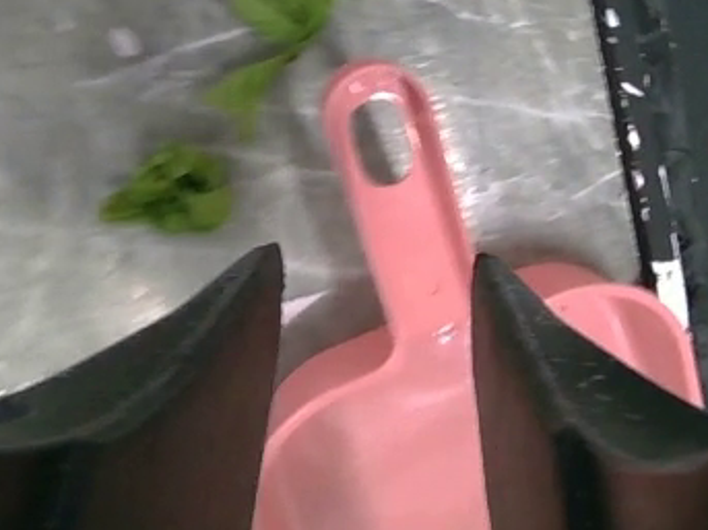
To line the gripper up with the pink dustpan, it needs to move 0.5 cm left.
